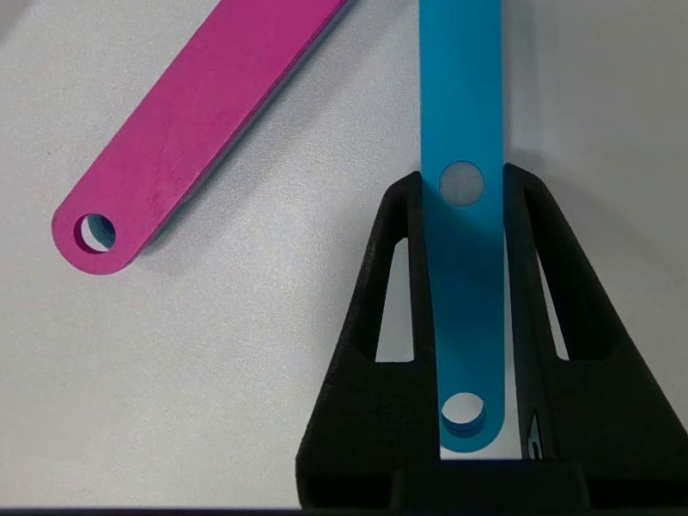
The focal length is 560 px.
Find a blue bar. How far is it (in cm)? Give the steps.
Position in the image: (461, 112)
Edge pixels: (423, 181), (503, 180)
Apparent span = √((503 - 423)² + (181 - 180)²) = 80 px
Real span ≈ 1.8 cm
Distance = focal length × real span / apparent span = 560 × 1.8 / 80 = 12.6 cm
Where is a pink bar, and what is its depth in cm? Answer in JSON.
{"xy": [242, 76], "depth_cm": 12.1}
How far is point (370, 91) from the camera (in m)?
0.13
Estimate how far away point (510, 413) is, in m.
0.14
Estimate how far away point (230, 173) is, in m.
0.14
